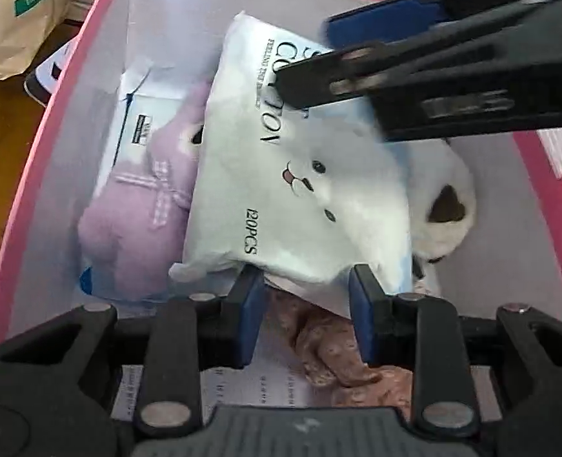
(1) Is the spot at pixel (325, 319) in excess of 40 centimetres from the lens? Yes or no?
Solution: No.
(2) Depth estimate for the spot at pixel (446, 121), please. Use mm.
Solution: Roughly 114 millimetres.
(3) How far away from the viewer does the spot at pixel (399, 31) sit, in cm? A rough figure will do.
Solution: I'd estimate 19 centimetres.
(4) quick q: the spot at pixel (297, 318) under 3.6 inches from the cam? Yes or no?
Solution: No.
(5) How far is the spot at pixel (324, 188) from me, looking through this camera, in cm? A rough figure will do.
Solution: I'd estimate 18 centimetres.
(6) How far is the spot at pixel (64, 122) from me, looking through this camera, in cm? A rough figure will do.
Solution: About 15 centimetres from the camera.
